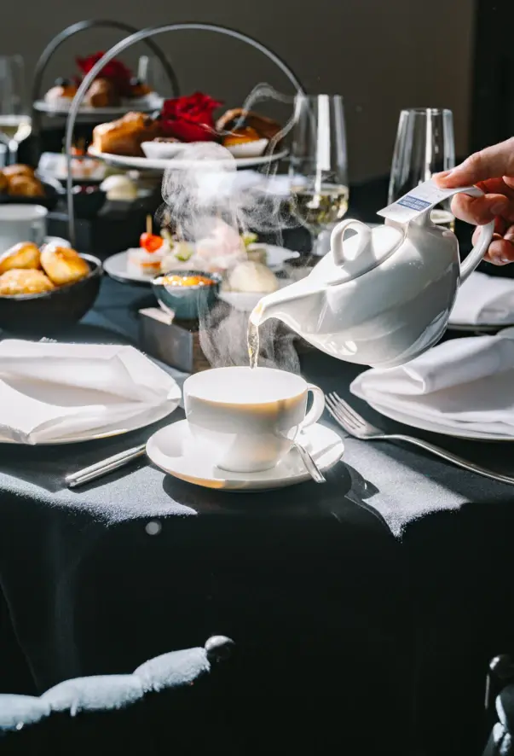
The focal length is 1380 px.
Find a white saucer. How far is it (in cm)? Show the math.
Location: (210, 476)
Opposite edges: (148, 456), (337, 461)
Apparent size = sqrt((337 - 148)**2 + (461 - 456)**2) = 189 px
True size ~ 15.6 cm
Depth = focal length * true size / apparent size = 1380 * 15.6 / 189 = 113.9 cm
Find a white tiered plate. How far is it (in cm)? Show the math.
Location: (177, 162)
Opposite edges: (94, 157), (286, 154)
Apparent size = sqrt((286 - 94)**2 + (157 - 154)**2) = 192 px
True size ~ 22.7 cm
Depth = focal length * true size / apparent size = 1380 * 22.7 / 192 = 163.2 cm
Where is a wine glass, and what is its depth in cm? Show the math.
Location: (319, 163)
Opposite edges: (314, 253), (319, 95)
Apparent size = sqrt((319 - 314)**2 + (253 - 95)**2) = 158 px
True size ~ 19.6 cm
Depth = focal length * true size / apparent size = 1380 * 19.6 / 158 = 171.2 cm
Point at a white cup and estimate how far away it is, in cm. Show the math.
Location: (248, 415)
Opposite edges: (187, 416), (321, 411)
Apparent size = sqrt((321 - 187)**2 + (416 - 411)**2) = 134 px
True size ~ 10.9 cm
Depth = focal length * true size / apparent size = 1380 * 10.9 / 134 = 112.3 cm
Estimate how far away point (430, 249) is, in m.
1.058
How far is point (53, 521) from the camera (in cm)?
112.0
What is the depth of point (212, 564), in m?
1.114
